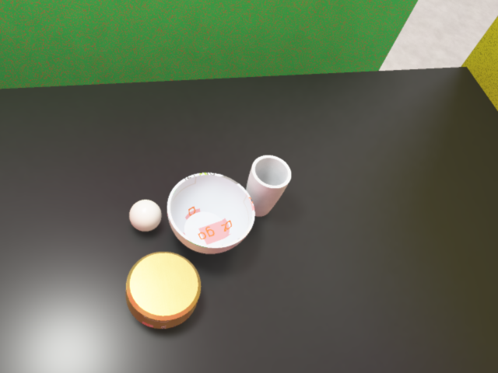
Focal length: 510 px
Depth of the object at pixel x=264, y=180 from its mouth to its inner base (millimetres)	73
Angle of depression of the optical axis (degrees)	53
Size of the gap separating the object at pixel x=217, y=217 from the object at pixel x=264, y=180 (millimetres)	9
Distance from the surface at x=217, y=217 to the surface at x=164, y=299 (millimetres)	150
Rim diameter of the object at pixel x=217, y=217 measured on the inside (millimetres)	102
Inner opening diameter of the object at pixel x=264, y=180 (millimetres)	44
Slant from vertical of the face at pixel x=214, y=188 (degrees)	20
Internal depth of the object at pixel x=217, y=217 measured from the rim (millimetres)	53
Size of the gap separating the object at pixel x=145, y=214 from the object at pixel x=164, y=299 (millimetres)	39
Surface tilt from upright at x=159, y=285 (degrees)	90
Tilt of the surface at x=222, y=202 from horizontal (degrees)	59
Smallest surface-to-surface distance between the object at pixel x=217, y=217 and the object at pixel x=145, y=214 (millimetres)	12
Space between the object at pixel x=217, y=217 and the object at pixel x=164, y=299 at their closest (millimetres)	13
